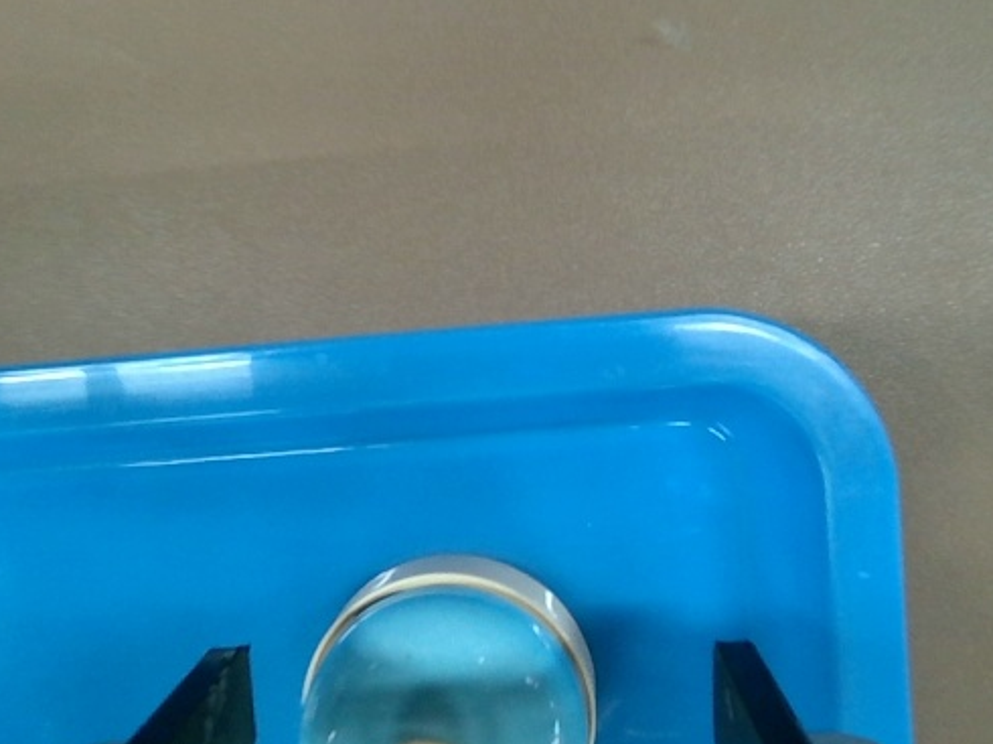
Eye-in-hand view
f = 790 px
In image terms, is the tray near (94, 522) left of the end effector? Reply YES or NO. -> YES
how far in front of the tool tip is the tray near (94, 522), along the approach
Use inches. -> 1.0 in
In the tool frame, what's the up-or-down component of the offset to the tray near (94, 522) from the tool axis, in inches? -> up: 0.9 in
